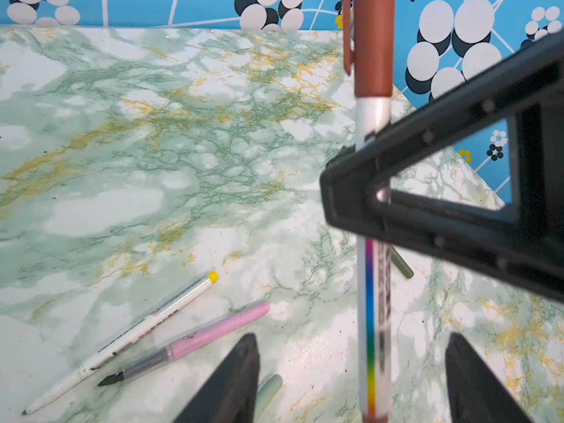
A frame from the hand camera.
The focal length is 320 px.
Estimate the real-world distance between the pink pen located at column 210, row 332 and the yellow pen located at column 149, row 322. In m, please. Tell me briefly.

That's roughly 0.045 meters.

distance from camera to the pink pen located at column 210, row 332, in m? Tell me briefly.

It's about 0.286 meters away.

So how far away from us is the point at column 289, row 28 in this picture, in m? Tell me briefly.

Around 0.652 meters.

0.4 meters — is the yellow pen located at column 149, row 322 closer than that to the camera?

Yes.

